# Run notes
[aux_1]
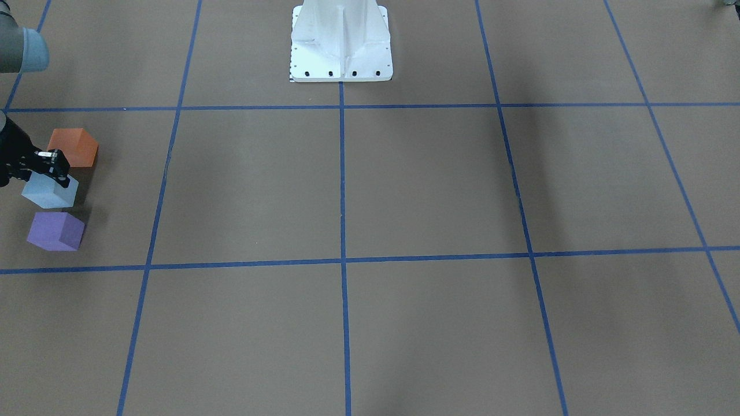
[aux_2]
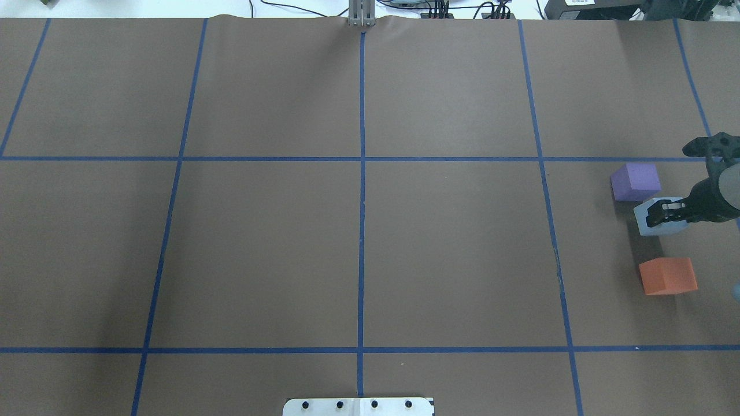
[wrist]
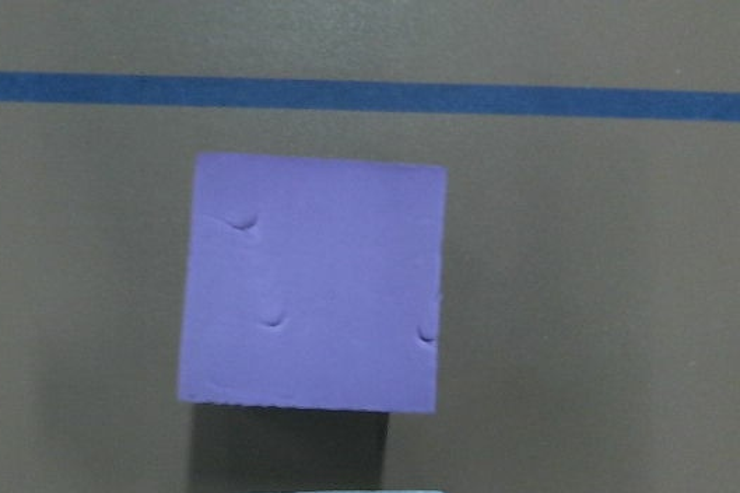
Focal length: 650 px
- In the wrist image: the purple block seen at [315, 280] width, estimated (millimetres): 60
